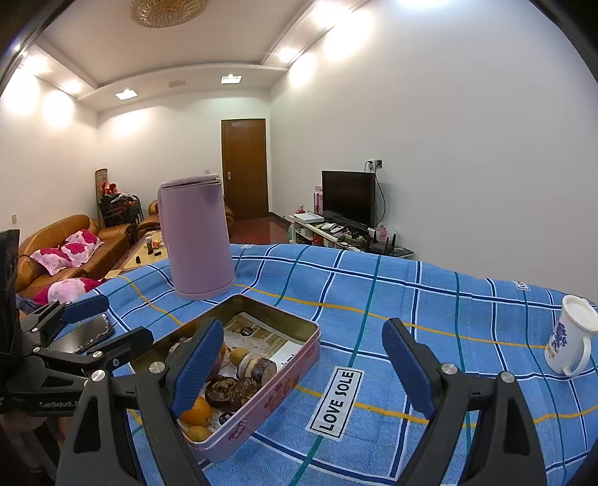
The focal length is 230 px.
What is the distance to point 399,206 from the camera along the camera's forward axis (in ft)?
5.211

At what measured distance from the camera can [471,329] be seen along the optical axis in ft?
0.914

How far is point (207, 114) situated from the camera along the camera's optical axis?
3.422 m

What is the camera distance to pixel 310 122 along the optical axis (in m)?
2.541

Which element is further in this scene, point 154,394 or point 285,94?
point 285,94

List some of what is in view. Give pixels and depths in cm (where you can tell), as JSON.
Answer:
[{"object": "white mug", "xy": [572, 340]}, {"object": "tin", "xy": [284, 385], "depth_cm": 20.8}, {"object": "dark phone", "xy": [86, 335]}]

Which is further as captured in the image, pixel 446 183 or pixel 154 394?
pixel 446 183

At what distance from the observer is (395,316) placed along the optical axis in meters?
0.330

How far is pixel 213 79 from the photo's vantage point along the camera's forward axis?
2.854 metres

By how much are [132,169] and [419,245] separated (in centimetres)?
453.0

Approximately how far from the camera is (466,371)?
0.695 ft

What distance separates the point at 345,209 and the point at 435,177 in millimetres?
922

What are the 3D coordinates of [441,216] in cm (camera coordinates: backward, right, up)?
(-126.0, 89.1, 26.2)

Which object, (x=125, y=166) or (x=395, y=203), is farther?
(x=125, y=166)

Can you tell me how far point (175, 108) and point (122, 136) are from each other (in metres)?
1.147

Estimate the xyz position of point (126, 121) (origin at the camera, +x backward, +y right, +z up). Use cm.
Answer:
(-275.6, -325.1, 253.6)

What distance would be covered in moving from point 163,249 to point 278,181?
8.990 feet

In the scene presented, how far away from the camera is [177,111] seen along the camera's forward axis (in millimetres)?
3159
